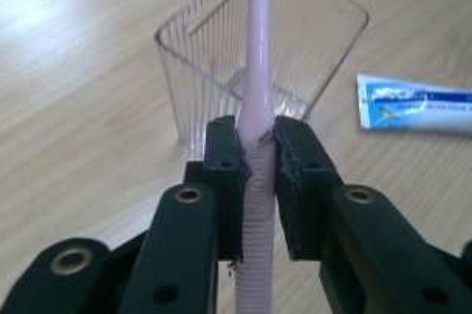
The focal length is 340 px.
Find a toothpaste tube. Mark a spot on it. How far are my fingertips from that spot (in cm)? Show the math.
Where the fingertips would meet: at (248, 135), depth ≈ 10.8 cm
Toothpaste tube: at (401, 105), depth ≈ 29.4 cm
Ahead = object depth − fingertip depth = 29.4 − 10.8 = 18.6 cm
Right of the fingertips ≈ 14.3 cm
Down from the fingertips ≈ -3.4 cm
Straight-line distance = √(ahead² + right² + down²) = √(18.6² + 14.3² + (-3.4)²) = 23.7 cm
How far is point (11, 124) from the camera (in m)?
0.272
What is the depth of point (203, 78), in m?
0.173
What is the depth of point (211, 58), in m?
0.248
